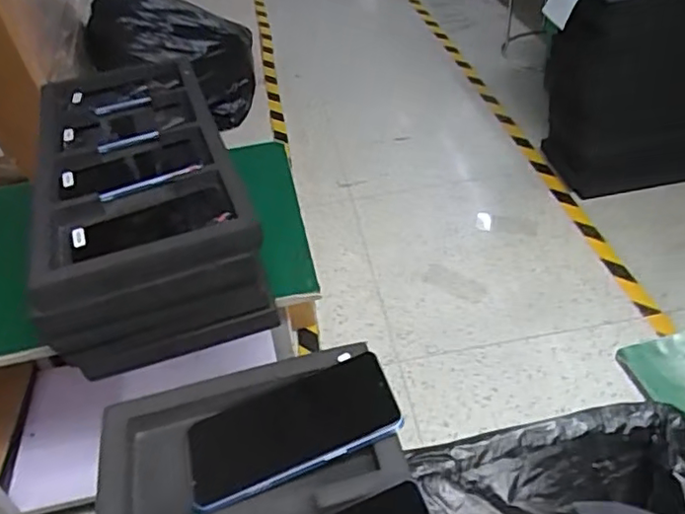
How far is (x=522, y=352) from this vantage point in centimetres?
128.0

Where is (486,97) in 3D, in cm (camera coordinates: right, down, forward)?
(52.2, -58.1, 218.9)

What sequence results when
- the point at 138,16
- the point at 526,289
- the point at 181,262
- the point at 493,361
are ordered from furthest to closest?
the point at 138,16 > the point at 526,289 > the point at 493,361 > the point at 181,262

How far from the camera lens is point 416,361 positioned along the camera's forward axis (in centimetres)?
128.9

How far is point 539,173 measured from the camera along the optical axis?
1.732 metres

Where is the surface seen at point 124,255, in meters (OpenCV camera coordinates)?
(-0.210, -0.002, 0.595)

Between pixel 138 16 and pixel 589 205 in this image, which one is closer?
pixel 589 205

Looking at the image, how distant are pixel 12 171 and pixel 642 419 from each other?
1.686m

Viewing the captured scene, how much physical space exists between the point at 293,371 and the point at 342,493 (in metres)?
0.113

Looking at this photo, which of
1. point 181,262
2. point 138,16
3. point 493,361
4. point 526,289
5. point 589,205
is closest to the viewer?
point 181,262

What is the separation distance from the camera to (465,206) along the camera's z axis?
5.548ft

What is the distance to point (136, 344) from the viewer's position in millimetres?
665

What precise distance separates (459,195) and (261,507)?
54.89 inches

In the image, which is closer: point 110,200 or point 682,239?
point 110,200

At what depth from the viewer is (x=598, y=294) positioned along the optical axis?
1.390 metres

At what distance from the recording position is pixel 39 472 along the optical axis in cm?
108.4

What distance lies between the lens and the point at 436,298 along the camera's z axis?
4.662 feet

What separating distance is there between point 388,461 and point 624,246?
4.009 feet

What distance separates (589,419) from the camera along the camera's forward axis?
49.0 cm

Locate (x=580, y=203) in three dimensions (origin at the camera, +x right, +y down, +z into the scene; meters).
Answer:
(0.643, -0.144, 1.630)

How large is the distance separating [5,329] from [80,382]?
1.504ft

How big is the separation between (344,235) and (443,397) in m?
0.574

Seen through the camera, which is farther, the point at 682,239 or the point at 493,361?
the point at 682,239
